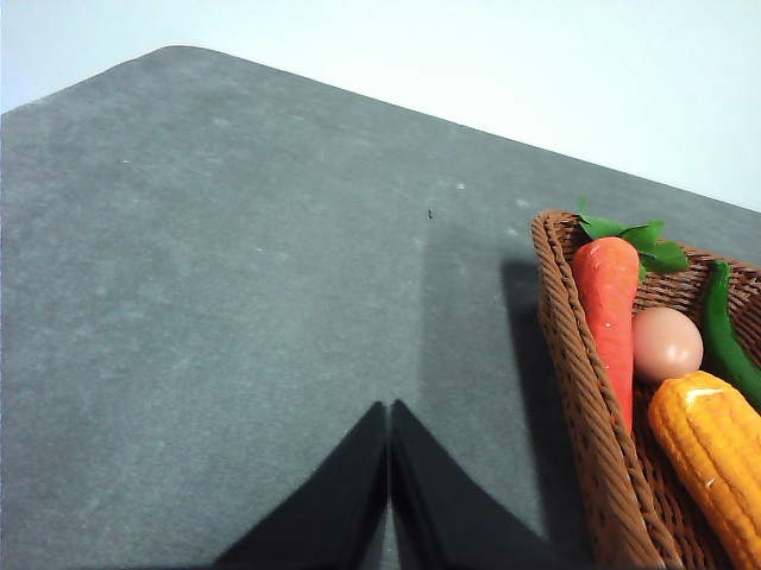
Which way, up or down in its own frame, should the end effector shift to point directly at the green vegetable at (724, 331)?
Move down.
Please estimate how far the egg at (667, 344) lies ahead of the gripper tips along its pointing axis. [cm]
17.9 cm more.
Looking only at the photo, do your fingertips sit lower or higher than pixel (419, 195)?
The fingertips are lower in the photo.
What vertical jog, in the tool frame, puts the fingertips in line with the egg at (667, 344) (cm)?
The gripper should go 7.2 cm down.
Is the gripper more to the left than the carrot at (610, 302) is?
Yes.
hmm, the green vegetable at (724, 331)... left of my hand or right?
For the green vegetable at (724, 331), it's right.
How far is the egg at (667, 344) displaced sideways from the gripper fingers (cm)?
16.1 cm right or so.
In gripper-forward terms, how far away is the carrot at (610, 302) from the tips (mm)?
195 mm along the approach axis.
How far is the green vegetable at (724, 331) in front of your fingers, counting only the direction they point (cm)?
22.5 cm in the pointing direction.
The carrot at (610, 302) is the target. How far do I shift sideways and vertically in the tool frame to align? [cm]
You'd move 13.1 cm right and 5.2 cm down.
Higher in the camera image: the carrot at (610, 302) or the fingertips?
In the camera image, the carrot at (610, 302) appears higher than the fingertips.
